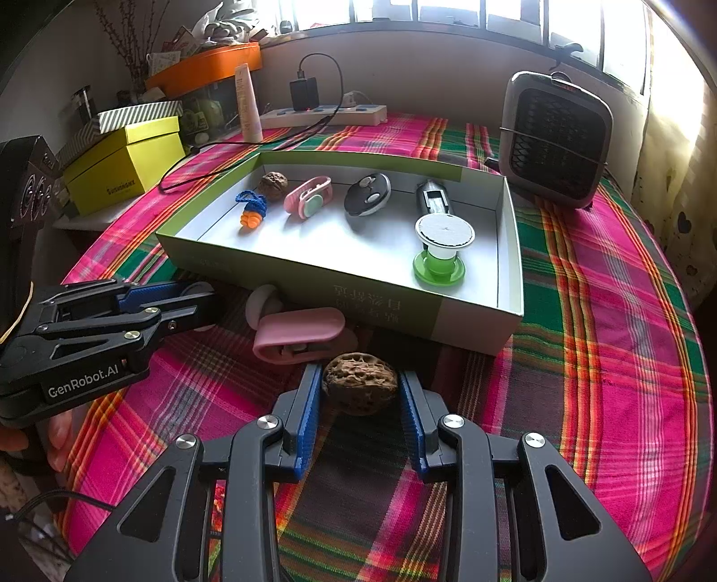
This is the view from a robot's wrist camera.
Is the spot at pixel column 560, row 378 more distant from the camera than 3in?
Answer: yes
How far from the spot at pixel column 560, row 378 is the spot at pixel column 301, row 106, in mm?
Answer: ~559mm
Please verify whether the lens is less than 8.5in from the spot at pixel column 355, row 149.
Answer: no
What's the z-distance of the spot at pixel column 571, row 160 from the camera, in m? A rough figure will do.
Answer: ~0.18m
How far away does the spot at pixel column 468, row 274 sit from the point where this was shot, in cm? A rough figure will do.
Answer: ~17cm
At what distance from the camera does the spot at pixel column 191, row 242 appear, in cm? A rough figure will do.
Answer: ~15cm
